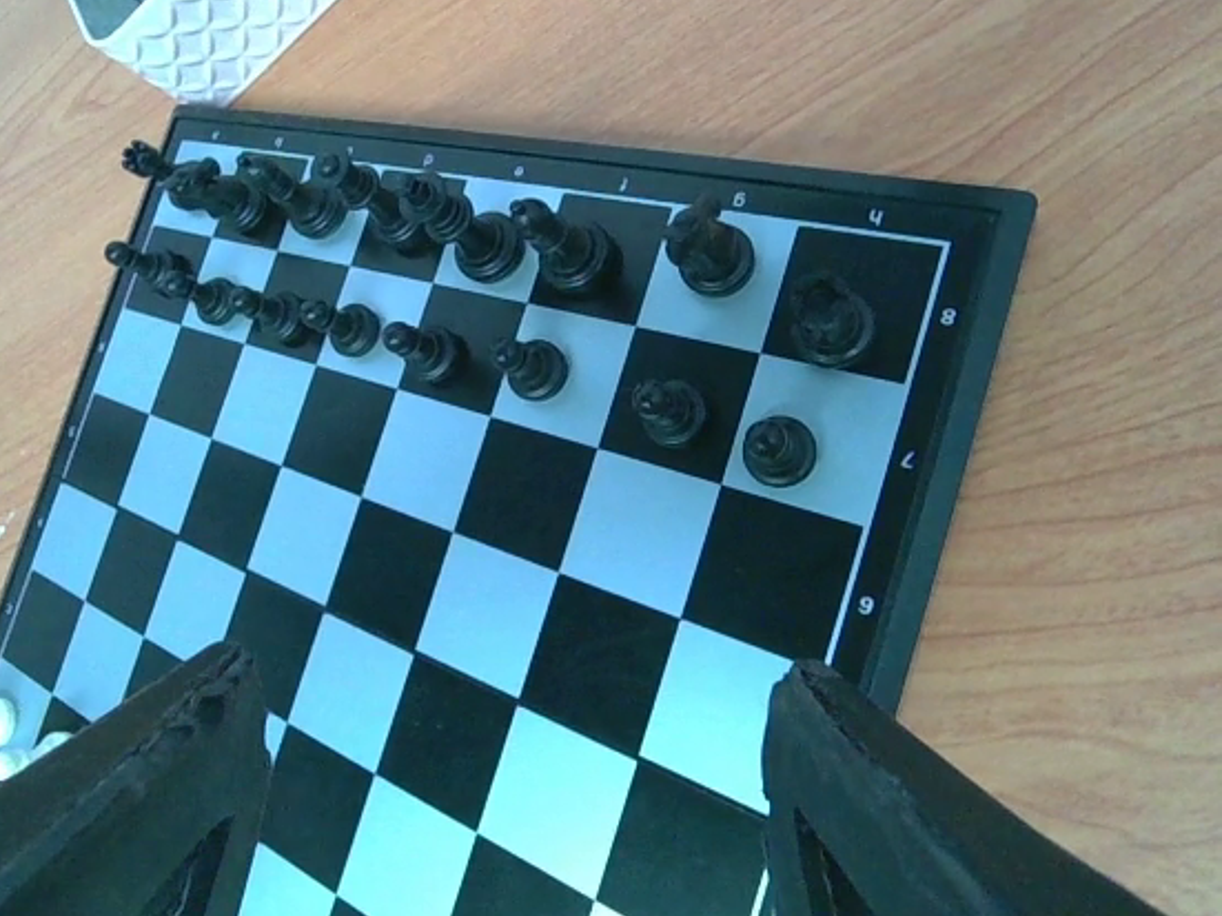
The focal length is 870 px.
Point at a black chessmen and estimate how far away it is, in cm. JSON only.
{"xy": [713, 253], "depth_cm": 19.2}
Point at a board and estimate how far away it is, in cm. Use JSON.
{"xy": [520, 617], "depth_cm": 21.2}
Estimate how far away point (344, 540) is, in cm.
24.0
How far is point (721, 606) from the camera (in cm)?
19.1
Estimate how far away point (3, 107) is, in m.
0.40
